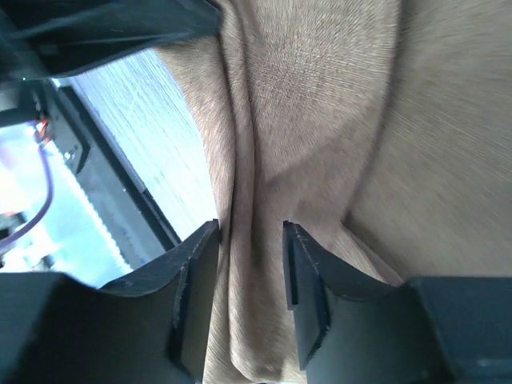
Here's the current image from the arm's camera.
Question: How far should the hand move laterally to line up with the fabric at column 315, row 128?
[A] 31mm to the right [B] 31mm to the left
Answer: [A]

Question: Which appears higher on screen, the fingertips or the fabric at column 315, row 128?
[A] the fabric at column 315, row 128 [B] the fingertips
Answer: [A]

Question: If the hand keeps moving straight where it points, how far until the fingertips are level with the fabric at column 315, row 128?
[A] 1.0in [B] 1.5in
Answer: [B]

